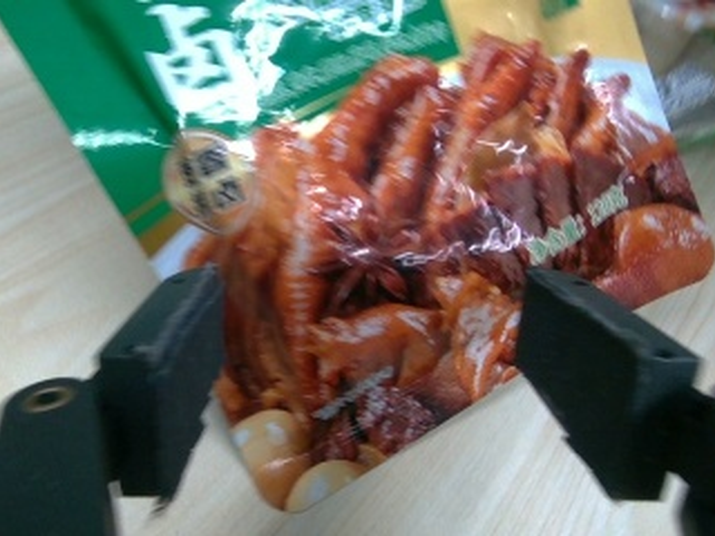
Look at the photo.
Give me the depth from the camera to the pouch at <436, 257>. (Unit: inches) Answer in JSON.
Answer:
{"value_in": 5.6}
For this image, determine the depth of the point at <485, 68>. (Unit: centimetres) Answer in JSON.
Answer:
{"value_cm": 14.4}
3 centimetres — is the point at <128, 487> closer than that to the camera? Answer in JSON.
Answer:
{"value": false}
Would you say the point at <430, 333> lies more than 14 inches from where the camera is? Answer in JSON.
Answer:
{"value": false}
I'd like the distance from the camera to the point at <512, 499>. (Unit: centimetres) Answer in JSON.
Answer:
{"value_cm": 14.3}
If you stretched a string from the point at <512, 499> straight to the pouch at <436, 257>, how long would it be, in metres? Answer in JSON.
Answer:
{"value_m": 0.074}
